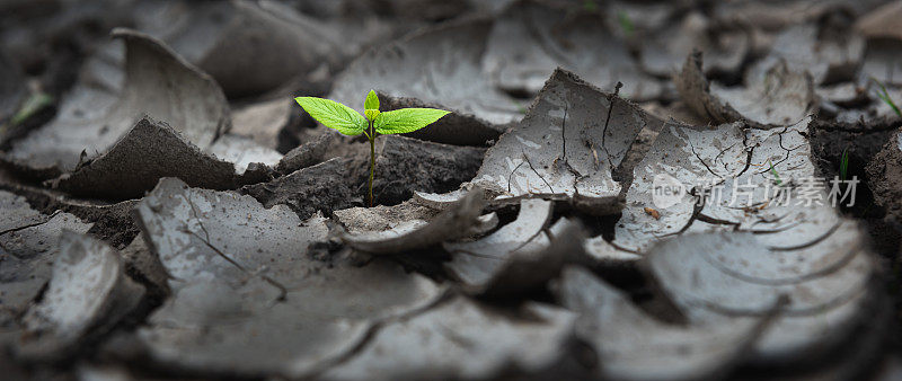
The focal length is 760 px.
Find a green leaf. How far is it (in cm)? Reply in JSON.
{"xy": [407, 120], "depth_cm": 22.3}
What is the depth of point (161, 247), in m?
0.193
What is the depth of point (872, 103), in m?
0.304
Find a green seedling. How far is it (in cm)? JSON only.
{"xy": [369, 121], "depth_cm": 22.5}
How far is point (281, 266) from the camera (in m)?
0.199
